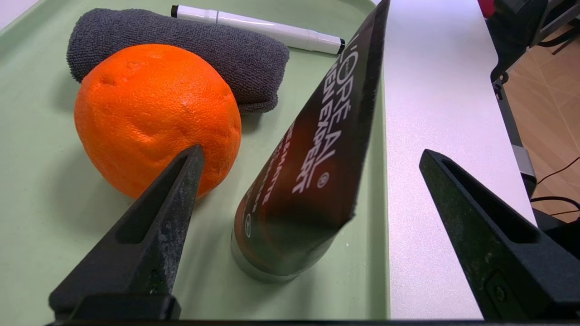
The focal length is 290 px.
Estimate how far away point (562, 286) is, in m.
0.064
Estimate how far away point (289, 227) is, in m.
0.077
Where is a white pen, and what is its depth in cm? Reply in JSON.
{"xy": [299, 37], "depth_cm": 25.8}
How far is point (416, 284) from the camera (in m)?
0.180
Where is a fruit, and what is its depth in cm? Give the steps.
Location: (156, 107)
Edges: (75, 122), (240, 119)
Apparent size = sqrt((240 - 75)^2 + (122 - 119)^2) = 165 px
Physical size: about 7.0 cm
Depth = focal length * physical size / apparent size = 290 * 7.0 / 165 = 12.3 cm
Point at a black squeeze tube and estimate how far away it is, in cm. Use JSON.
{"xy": [295, 211], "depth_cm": 7.2}
